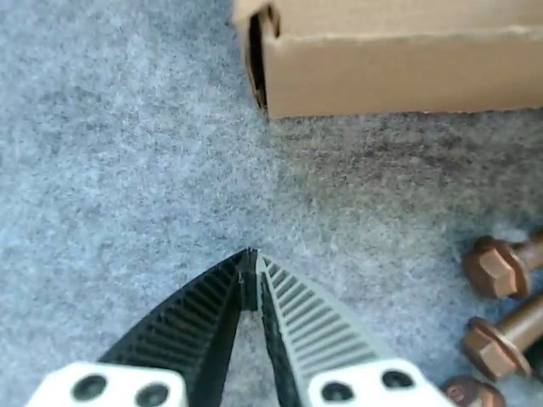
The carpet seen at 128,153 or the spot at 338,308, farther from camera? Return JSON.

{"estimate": "carpet seen at 128,153"}

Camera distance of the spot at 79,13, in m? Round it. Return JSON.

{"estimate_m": 0.12}

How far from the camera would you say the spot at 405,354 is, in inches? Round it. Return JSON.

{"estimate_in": 5}

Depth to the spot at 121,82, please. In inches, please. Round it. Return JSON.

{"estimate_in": 5}

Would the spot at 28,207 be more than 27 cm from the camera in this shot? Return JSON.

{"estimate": false}

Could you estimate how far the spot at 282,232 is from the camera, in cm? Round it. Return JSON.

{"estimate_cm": 12}

